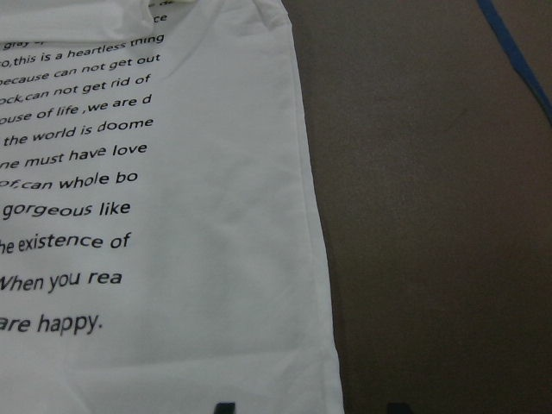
**Estimate the camera's range to the surface at (279, 205). I need it in centimetres. Tell me briefly.**
Around 21.9cm.

**Is the surface at (311, 177) at less than 35cm from the camera? Reply YES or NO.**
YES

**Give the 3D distance separating the surface at (389, 309) and the surface at (348, 295). I need it in centimetres. Tell me briefly.**
Looks like 2.0cm.

**I want to know how far the surface at (511, 381) is from the camera. I need it in centimetres. Tell me briefly.**
Somewhere near 16.4cm.

**depth from camera for the surface at (404, 341)
I need it in centimetres. Answer in a sentence.**
I'd estimate 17.7cm.

**the depth at the surface at (55, 351) (centimetres)? Answer in a sentence.**
The depth is 19.1cm.

**Compute the depth of the surface at (348, 295) in camera coordinates. I need it in centimetres. Answer in a sentence.**
That's 19.1cm.

